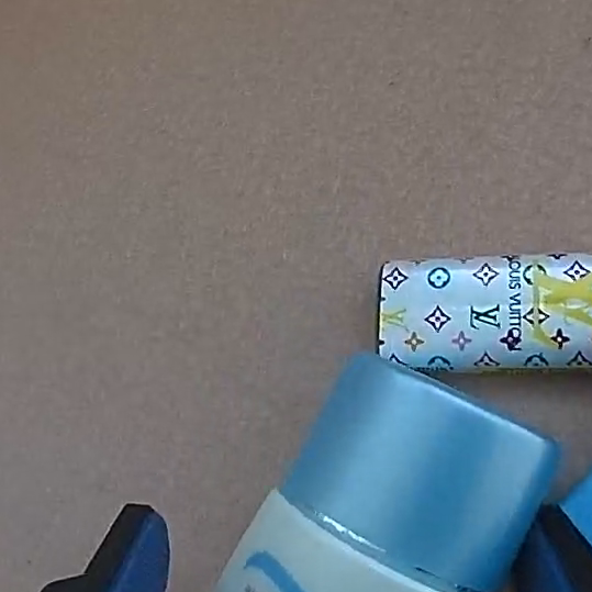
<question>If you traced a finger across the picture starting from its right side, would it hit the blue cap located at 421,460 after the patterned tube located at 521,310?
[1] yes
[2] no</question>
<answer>1</answer>
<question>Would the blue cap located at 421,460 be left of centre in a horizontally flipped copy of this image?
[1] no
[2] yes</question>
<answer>2</answer>
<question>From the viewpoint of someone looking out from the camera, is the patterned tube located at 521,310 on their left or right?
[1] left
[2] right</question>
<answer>2</answer>
